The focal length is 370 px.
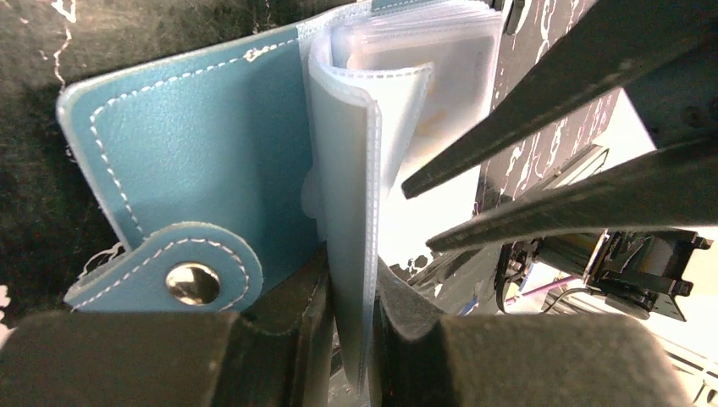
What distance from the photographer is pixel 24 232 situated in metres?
0.078

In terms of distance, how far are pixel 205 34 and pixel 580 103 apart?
0.293 ft

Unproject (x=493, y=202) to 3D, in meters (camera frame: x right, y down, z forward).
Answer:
(0.112, -0.004, 0.291)

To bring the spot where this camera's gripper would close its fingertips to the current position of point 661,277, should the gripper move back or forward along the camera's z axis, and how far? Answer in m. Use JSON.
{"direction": "forward", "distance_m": 0.182}

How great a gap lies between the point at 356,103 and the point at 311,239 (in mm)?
70

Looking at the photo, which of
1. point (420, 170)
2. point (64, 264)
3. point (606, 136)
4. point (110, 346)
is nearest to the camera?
point (110, 346)

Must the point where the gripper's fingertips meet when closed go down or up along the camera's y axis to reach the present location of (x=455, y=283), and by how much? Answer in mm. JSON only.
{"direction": "down", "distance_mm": 46}

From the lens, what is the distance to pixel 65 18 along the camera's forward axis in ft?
0.232

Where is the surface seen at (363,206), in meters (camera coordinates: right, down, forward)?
(0.002, 0.000, 0.076)

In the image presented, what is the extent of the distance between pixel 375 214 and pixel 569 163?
1.521 ft

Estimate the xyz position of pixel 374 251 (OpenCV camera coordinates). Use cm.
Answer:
(0.5, 1.0, 8.3)

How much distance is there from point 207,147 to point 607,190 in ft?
0.303

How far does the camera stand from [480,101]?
142 millimetres

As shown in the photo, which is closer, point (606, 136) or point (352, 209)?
point (352, 209)

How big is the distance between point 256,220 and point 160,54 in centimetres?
4.8

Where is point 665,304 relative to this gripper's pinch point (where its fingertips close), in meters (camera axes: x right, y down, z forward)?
(0.289, 0.072, 0.182)

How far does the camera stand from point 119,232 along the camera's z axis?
83mm

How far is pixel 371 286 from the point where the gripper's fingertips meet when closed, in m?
0.059

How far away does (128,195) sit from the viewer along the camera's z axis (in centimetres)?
8.0

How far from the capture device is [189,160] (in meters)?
0.088

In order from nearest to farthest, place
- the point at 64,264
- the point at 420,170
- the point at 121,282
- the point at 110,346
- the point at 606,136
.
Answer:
the point at 110,346 → the point at 121,282 → the point at 64,264 → the point at 420,170 → the point at 606,136

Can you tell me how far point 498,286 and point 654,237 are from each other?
0.154 metres

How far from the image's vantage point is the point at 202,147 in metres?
0.089

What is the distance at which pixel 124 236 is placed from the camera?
84mm

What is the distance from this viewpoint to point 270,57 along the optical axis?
0.316 ft

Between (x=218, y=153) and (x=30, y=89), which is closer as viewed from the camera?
(x=30, y=89)

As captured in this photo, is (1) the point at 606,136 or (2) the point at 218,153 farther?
(1) the point at 606,136
